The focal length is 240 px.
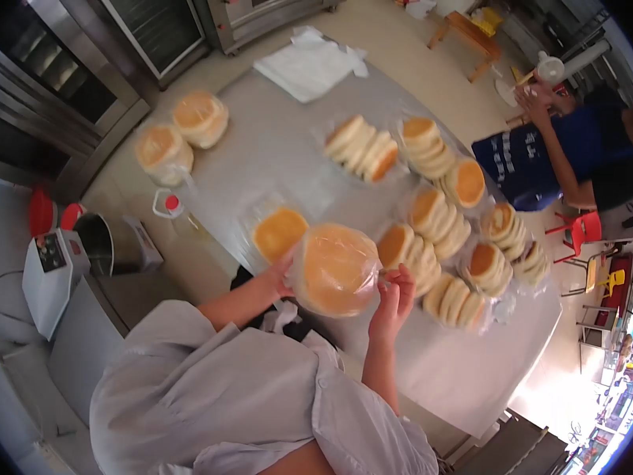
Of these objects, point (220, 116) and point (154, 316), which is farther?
point (220, 116)

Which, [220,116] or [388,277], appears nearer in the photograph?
[388,277]

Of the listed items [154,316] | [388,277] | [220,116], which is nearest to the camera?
[154,316]

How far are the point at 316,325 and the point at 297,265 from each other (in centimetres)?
34.2

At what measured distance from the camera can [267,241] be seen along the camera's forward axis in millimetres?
578

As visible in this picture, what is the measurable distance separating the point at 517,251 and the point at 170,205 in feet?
4.319

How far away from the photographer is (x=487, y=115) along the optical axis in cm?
236.9

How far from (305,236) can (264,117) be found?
43.1 centimetres

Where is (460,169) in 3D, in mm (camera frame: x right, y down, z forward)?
(416, -192, 588)

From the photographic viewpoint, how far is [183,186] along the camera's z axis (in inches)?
23.30

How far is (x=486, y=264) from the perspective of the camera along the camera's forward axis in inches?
23.83

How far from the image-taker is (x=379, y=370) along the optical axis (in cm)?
38.0

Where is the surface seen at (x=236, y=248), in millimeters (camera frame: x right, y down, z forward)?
(-201, 29, 590)

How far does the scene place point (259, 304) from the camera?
43.7 cm

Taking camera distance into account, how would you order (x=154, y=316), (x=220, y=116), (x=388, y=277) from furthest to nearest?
(x=220, y=116), (x=388, y=277), (x=154, y=316)

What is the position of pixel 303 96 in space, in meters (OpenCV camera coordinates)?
(-0.035, -0.424, 0.642)

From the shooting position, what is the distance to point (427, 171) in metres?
0.640

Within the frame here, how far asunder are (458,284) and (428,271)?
0.159 m

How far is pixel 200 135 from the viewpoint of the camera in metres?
0.538

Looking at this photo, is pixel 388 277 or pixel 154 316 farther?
pixel 388 277

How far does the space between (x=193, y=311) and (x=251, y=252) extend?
261mm

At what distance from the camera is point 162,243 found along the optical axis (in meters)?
1.236

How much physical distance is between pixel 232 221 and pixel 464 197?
0.647 metres
